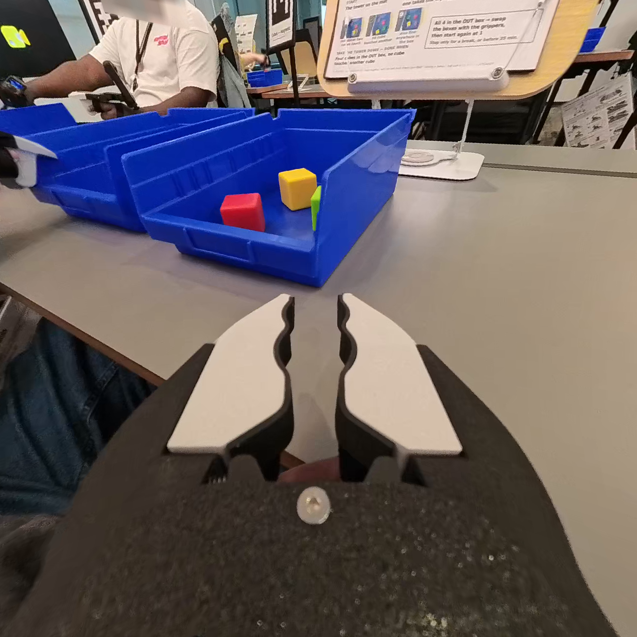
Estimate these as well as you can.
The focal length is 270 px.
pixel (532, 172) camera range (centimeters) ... 45.3
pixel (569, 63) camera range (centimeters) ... 32.0
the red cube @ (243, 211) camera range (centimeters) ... 30.1
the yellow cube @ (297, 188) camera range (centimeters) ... 36.5
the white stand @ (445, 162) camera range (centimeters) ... 50.9
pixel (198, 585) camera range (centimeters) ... 4.0
